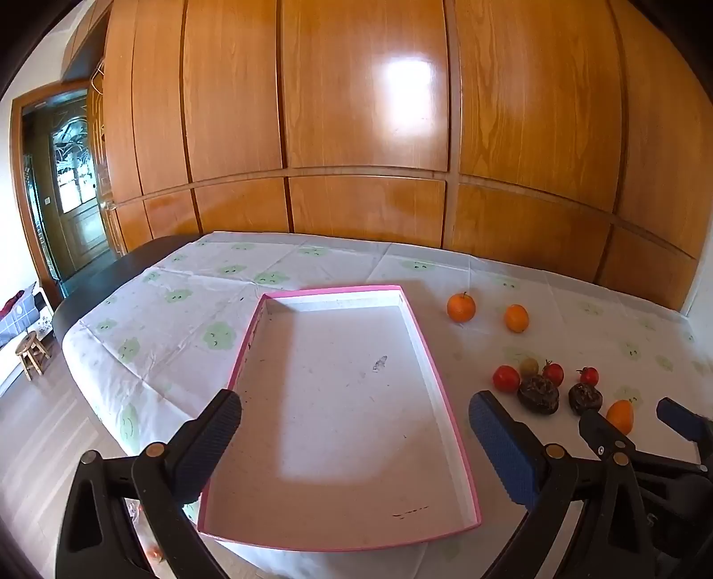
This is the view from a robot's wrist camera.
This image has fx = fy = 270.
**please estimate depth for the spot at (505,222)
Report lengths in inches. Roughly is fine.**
19

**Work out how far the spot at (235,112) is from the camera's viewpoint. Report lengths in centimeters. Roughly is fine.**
53

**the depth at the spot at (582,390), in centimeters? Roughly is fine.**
22

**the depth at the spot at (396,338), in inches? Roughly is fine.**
13

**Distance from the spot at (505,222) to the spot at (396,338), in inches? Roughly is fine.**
15

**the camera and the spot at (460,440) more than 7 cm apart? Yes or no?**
yes

